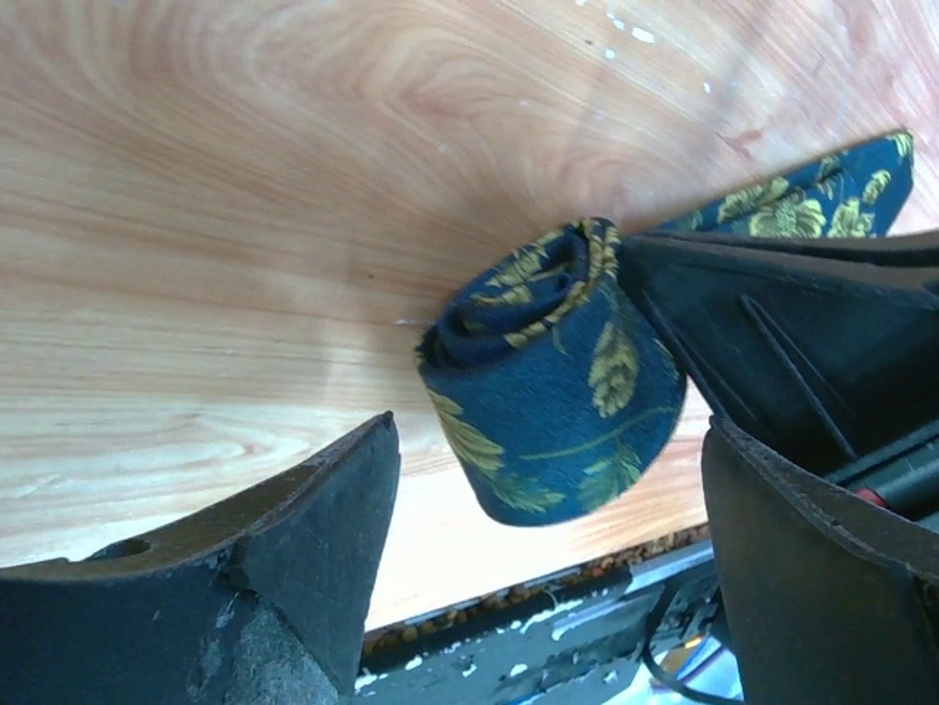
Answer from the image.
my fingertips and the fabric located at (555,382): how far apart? Around 1.3 cm
